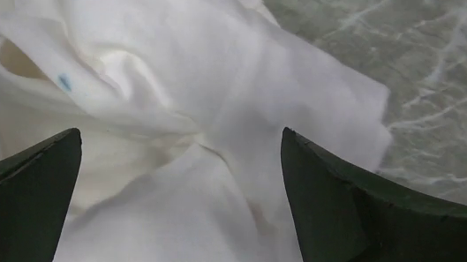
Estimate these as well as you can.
Are my finger tips less than 100 millimetres off from the white cloth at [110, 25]? Write 1 for yes and 0 for no.
=> 1
